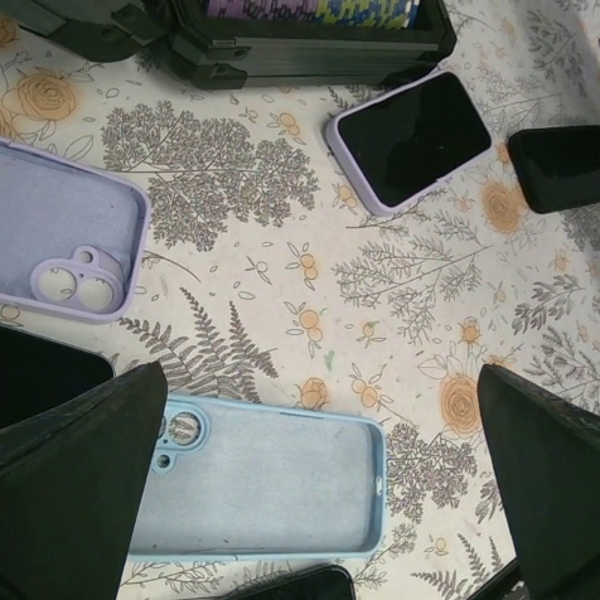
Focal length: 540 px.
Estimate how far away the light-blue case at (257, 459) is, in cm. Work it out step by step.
Real span ≈ 7.7 cm
Endpoints: (257, 405), (257, 559)
Apparent span = 559 - 405 = 154 px
Depth = focal length × real span / apparent span = 540 × 7.7 / 154 = 27.0 cm
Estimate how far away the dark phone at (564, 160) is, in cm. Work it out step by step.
Real span ≈ 7.7 cm
Endpoints: (557, 127), (576, 207)
Apparent span = √((576 - 557)² + (207 - 127)²) = 82 px
Depth = focal length × real span / apparent span = 540 × 7.7 / 82 = 50.7 cm
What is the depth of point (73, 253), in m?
0.26
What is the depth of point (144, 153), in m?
0.30
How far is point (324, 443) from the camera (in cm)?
30.7
